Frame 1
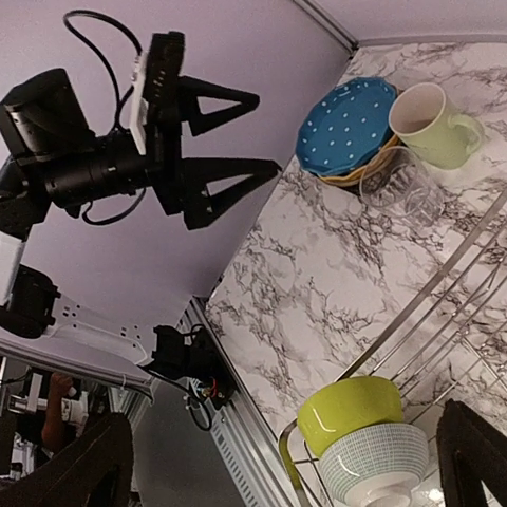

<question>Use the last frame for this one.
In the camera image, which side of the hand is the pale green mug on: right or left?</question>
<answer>right</answer>
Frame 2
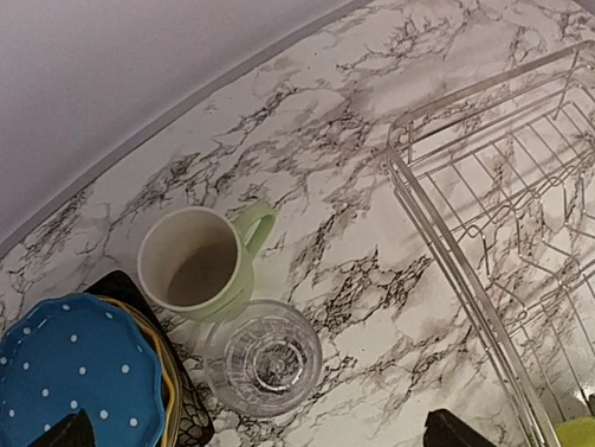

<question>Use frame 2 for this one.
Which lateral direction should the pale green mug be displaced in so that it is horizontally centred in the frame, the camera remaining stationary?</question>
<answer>right</answer>
